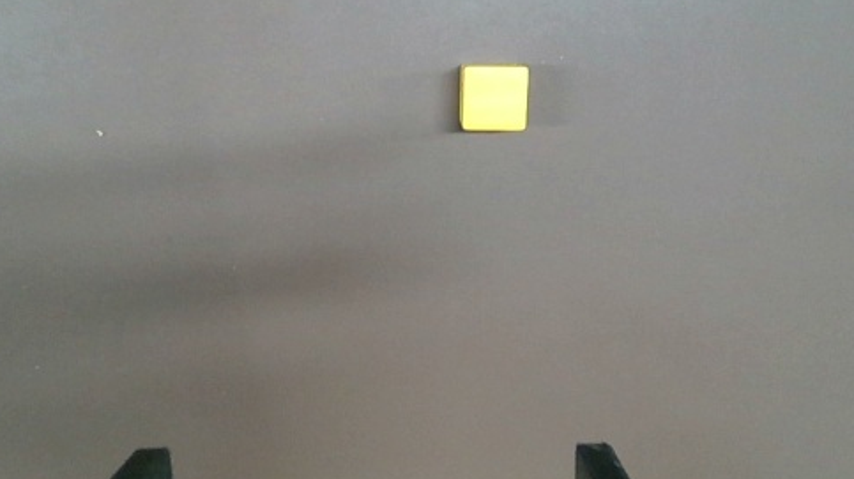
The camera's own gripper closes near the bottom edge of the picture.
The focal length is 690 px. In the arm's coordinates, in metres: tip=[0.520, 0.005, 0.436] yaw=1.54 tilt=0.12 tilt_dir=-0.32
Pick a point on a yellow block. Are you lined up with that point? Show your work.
Yellow block: at (492, 89)
Spot straight below the gripper: (418, 160)
Gap right in the picture ≈ 0.059 m
Gap up in the picture ≈ 0.063 m
Picture right, in the arm's axes = (cos(yaw), sin(yaw)) = (cos(1.54), sin(1.54)) = (0.031, 1.000)
Picture up, in the arm's axes = (-sin(yaw), cos(yaw)) = (-1.000, 0.031)
Move = gap right × picture right + gap up × picture up = 0.059 × (0.031, 1.000) + 0.063 × (-1.000, 0.031) = (-0.061, 0.061) m
New position = tip + move = (0.520, 0.005) + (-0.061, 0.061) = (0.459, 0.066) m
Distance to move = √((-0.061)² + 0.061²) = 0.086 m
Lined up (within 0.02 m)? 0.086 ≥ 0.02, so no
